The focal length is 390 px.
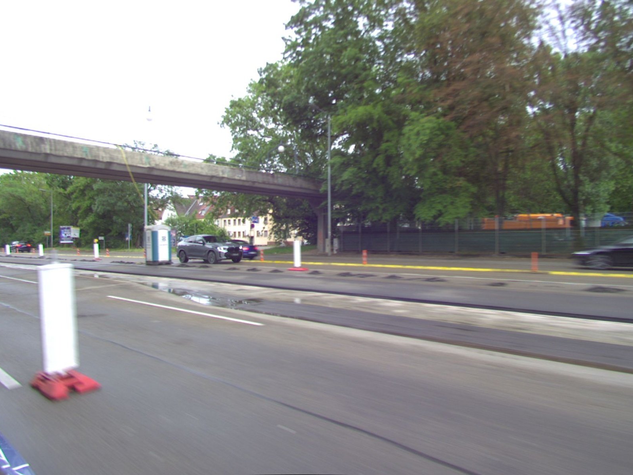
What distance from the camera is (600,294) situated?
342 inches

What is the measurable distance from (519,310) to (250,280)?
8279mm

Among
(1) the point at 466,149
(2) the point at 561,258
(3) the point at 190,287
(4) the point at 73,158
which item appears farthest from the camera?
(1) the point at 466,149

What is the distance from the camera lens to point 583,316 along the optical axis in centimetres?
703

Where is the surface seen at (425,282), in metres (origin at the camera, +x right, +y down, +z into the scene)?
(3.19, 1.27, 11.69)

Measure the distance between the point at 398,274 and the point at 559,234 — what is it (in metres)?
13.7

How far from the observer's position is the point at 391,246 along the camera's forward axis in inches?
1157

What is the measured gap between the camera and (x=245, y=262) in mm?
24149

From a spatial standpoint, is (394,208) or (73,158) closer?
(73,158)

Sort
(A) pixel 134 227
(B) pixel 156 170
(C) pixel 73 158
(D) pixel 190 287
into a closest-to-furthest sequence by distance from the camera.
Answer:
1. (D) pixel 190 287
2. (C) pixel 73 158
3. (B) pixel 156 170
4. (A) pixel 134 227

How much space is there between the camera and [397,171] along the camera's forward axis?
994 inches

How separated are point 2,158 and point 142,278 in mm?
7101

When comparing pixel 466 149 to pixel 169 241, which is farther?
pixel 466 149

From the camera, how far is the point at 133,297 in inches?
404

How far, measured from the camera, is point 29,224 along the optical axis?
7438cm

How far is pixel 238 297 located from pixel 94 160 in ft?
40.0

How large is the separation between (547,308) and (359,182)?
1988 cm

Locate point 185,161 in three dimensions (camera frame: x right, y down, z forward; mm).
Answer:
(-7275, -4090, 21615)

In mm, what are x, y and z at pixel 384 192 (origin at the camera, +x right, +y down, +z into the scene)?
(4631, -2981, 27169)

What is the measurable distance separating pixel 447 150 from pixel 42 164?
20.0 m

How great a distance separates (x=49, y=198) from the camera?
75.5m

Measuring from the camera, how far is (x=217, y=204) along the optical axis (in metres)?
41.2

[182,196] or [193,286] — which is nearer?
[193,286]
